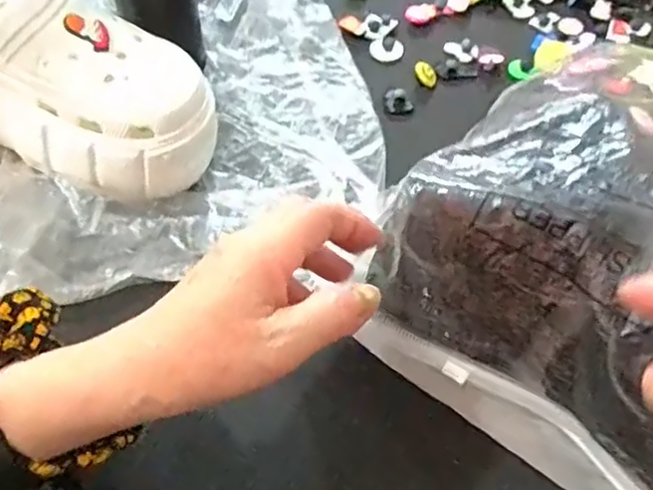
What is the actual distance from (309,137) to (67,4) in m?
0.191

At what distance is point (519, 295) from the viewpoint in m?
0.316

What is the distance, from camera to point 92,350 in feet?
0.866

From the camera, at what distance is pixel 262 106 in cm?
50.3

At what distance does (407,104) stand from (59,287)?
301 millimetres

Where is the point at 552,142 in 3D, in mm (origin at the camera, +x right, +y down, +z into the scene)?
(115, -52, 338)

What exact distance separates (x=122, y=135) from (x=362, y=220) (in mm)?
204

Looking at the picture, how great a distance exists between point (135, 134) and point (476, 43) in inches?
12.42

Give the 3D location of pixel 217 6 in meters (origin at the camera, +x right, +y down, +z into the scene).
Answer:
(-0.098, -0.212, 0.569)

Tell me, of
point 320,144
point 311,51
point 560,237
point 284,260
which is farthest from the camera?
point 311,51

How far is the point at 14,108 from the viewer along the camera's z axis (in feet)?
1.449

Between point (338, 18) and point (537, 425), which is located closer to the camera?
point (537, 425)

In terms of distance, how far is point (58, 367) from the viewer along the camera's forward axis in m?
0.260

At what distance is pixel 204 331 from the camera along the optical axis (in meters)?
0.251

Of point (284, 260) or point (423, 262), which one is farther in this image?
point (423, 262)

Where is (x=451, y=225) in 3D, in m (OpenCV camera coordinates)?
(0.061, -0.009, 0.320)

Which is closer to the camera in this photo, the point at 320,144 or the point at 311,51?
the point at 320,144

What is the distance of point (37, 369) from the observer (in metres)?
0.259

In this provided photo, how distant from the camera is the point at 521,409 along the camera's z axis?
33.0 centimetres

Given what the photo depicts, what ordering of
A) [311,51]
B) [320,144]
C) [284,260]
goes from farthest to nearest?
1. [311,51]
2. [320,144]
3. [284,260]

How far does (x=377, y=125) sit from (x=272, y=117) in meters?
0.083

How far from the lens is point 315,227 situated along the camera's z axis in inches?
11.15

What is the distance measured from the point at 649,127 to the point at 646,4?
32.1 centimetres
